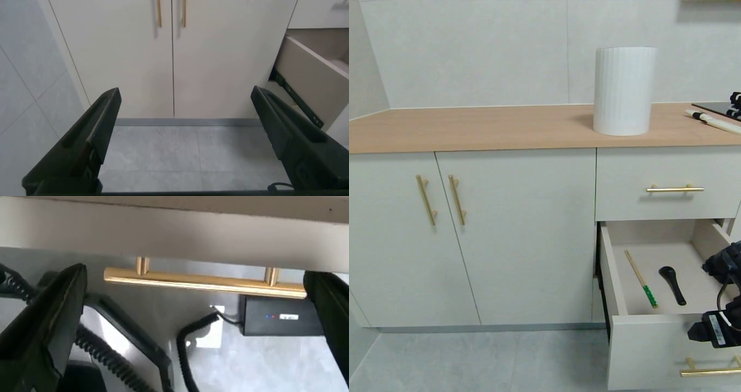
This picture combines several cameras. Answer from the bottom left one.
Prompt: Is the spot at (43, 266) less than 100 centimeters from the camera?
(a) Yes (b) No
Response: a

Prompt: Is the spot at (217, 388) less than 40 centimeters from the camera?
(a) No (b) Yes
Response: a

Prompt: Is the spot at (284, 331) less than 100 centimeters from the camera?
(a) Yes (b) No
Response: a

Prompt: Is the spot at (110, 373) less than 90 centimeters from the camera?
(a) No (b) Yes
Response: b

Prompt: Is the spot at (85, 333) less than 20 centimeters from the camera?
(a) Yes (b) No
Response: b

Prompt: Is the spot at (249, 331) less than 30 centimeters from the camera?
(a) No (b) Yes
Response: a

